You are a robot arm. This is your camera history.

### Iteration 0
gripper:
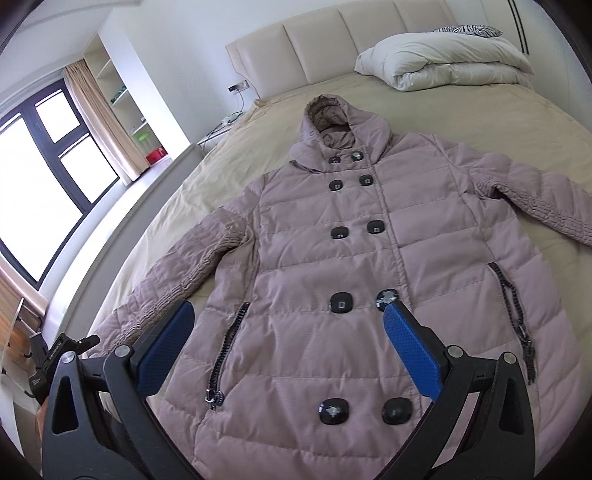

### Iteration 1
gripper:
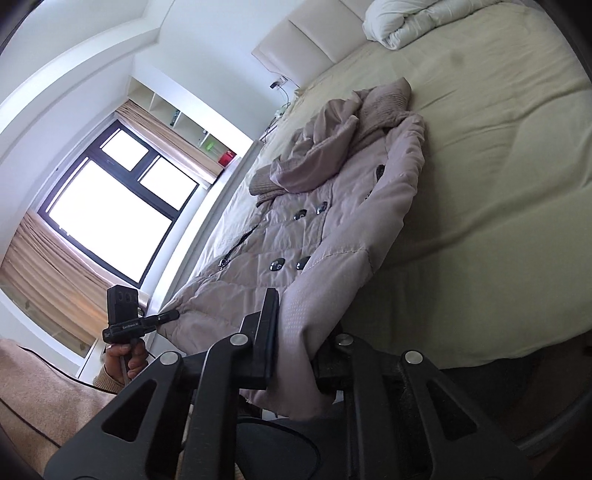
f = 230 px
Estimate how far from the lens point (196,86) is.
173.5 cm
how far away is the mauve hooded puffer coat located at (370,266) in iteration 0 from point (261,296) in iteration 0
13.4 cm
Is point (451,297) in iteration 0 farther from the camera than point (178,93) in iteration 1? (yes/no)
no
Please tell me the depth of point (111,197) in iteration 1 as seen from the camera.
188.9 cm
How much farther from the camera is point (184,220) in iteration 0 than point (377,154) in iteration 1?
17.5 cm
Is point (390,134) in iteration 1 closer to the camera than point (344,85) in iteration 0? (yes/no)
yes
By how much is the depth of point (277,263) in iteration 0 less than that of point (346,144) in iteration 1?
10.4 cm
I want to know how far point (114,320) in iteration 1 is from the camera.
32.4 cm
